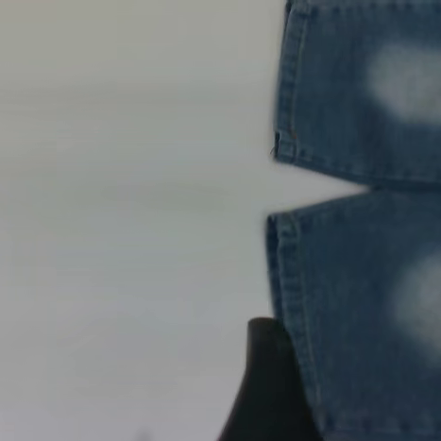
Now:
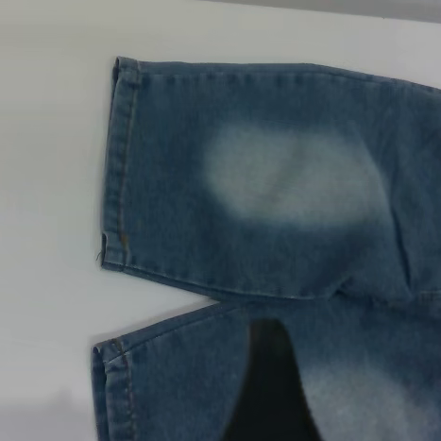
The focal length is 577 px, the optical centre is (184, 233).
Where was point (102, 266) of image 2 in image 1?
[275, 158]
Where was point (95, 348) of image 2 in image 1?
[270, 218]
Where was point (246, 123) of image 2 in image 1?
[407, 42]
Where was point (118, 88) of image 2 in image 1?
[290, 17]
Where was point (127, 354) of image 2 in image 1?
[296, 224]
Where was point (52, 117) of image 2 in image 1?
[235, 43]
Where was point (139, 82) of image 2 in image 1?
[308, 13]
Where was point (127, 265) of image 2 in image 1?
[297, 157]
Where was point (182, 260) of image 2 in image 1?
[345, 154]
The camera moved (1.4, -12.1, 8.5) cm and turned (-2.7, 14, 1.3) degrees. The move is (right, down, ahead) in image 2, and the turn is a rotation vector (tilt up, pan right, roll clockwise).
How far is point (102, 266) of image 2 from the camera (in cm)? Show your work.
Same point in image 1: (275, 158)
Lens distortion: small
With the camera's turn undone = (275, 158) rotated by (2.7, -14, -1.3) degrees = (131, 130)
Shift in y = 130 - 266 = -136 px
Pixels from centre = 130 - 233 = -103 px
Depth = (focal length × move down - pixels from centre × move ahead) / shift = (577 × (-12.1) - (-103) × 8.5) / (-136) = (-6981.7 - (-875.5)) / (-136) = -6106.2 / (-136) = 44.9 cm
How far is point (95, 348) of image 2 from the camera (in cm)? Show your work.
Same point in image 1: (270, 218)
Lens distortion: small
With the camera's turn undone = (270, 218) rotated by (2.7, -14, -1.3) degrees = (128, 190)
Shift in y = 190 - 348 = -158 px
Pixels from centre = 190 - 233 = -43 px
Depth = (focal length × move down - pixels from centre × move ahead) / shift = (577 × (-12.1) - (-43) × 8.5) / (-158) = (-6981.7 - (-365.5)) / (-158) = -6616.2 / (-158) = 41.9 cm
